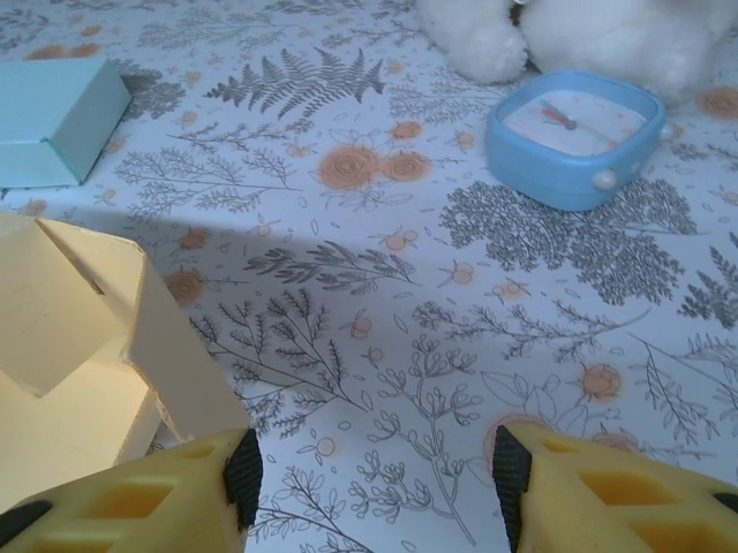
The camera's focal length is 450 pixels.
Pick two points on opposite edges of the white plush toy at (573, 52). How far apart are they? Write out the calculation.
Real span ≈ 18.1 cm
Endpoints: (446, 52), (715, 52)
Apparent span = 715 - 446 = 269 px
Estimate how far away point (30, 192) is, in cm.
34.5
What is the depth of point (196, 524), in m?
0.06
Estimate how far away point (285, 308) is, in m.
0.27
